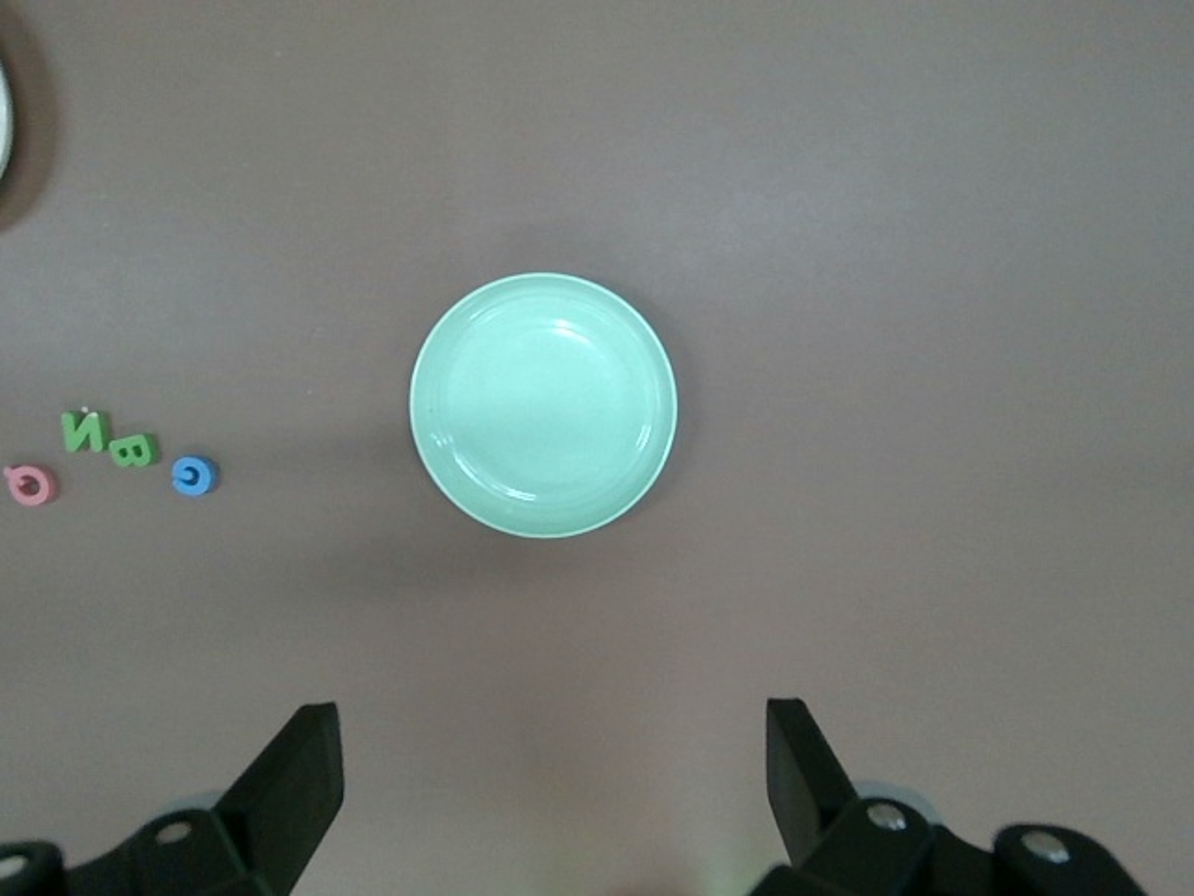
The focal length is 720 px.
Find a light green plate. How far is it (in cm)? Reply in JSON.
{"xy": [543, 404], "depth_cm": 55.6}
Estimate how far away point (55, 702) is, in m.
0.619
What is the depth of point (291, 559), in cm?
58.8
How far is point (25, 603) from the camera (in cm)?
60.2
